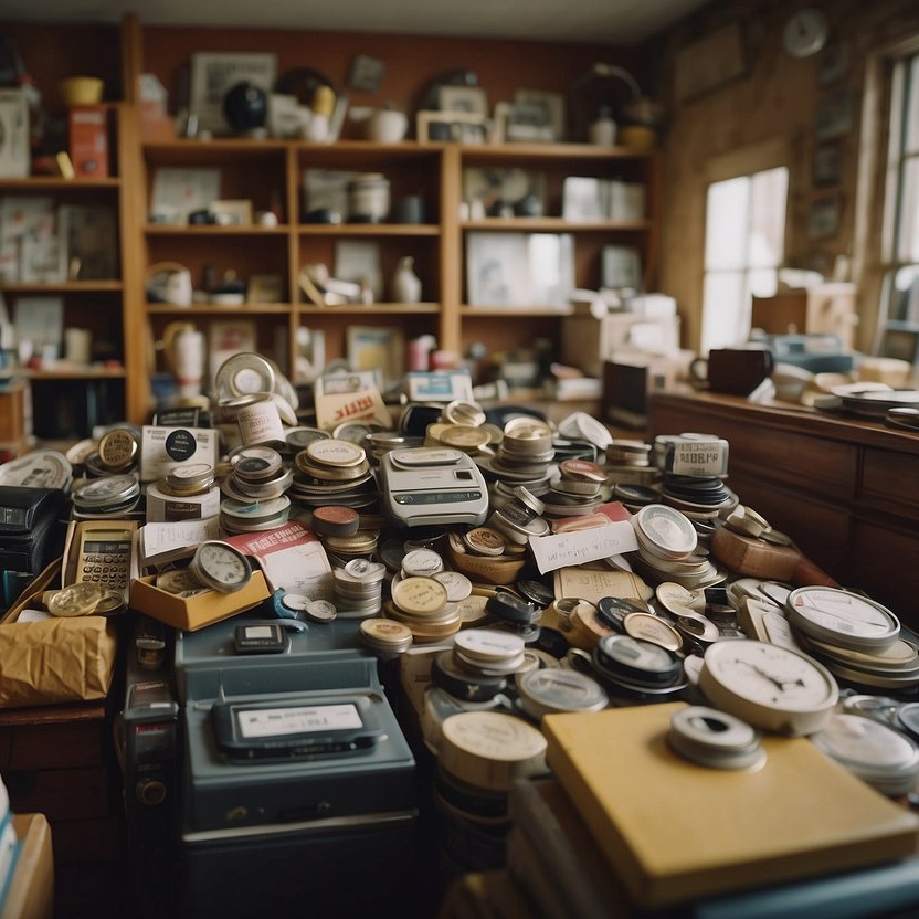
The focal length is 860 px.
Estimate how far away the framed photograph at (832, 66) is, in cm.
378.3
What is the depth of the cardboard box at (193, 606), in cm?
195.1
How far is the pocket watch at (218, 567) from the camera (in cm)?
199.8
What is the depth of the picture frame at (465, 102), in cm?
511.3
